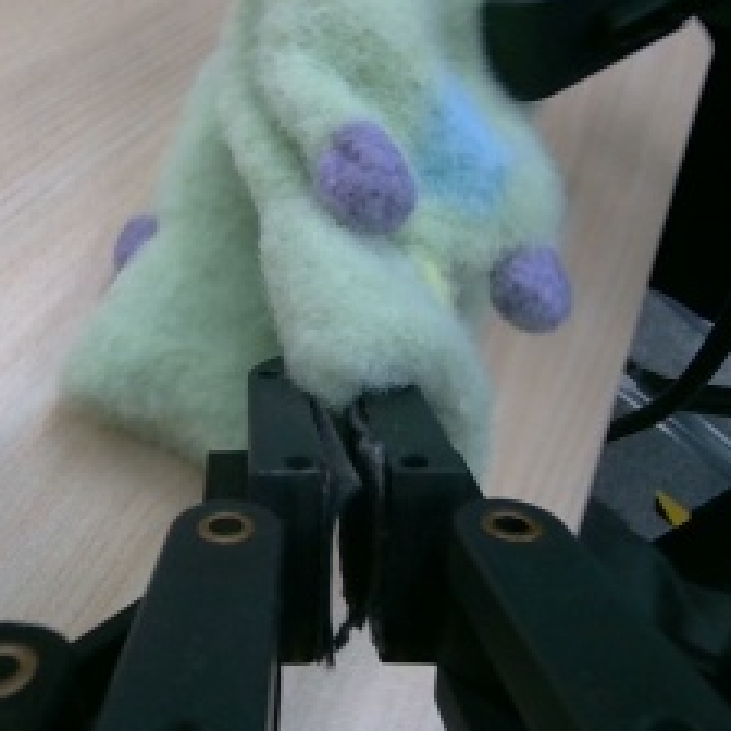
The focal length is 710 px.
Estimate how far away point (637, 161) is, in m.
0.268
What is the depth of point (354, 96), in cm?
11.0
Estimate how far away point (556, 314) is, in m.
0.119
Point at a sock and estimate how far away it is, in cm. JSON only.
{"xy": [344, 249], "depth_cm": 9.2}
